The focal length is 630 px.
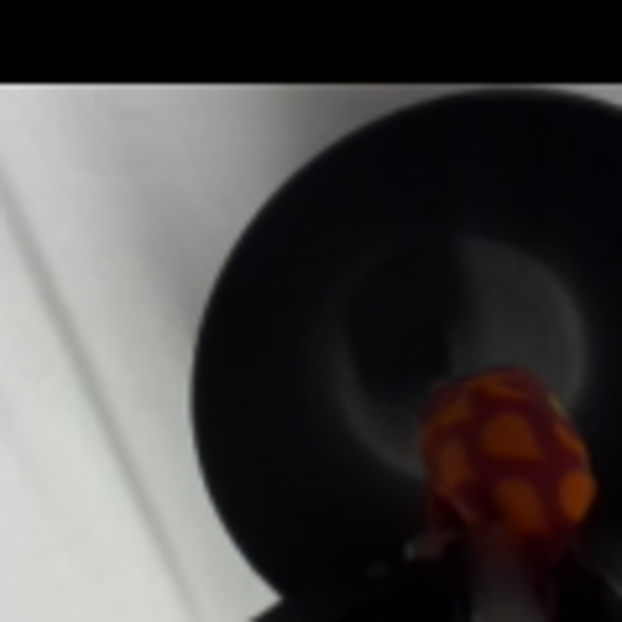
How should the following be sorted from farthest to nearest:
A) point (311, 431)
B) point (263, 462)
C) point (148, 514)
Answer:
point (148, 514) → point (311, 431) → point (263, 462)

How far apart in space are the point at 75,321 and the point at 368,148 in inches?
5.21

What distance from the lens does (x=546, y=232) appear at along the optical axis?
8.88 inches

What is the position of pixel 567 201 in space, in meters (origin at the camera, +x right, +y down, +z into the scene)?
(0.084, -0.036, 0.210)

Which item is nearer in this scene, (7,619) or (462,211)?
(462,211)

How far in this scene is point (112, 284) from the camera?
247 mm

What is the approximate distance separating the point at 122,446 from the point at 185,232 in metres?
0.088

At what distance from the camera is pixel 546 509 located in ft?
0.365

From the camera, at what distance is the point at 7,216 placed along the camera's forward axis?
24.7cm

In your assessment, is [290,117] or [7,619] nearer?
[290,117]

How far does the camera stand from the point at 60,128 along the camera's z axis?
0.242 meters

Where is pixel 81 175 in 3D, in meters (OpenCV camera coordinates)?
(-0.080, -0.046, 0.243)

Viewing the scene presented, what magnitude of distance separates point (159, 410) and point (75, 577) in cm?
8.5

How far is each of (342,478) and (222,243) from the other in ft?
0.323

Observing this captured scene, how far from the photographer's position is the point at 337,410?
24.3 centimetres

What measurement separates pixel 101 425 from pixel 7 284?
0.202ft

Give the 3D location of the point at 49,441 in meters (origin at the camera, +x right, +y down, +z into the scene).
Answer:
(-0.104, 0.053, 0.257)

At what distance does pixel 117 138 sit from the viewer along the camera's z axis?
0.241 metres

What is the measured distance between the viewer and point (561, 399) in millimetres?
237

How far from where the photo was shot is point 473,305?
237mm

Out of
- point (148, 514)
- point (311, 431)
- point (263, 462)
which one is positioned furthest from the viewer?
point (148, 514)

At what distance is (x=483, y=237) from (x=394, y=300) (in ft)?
0.129
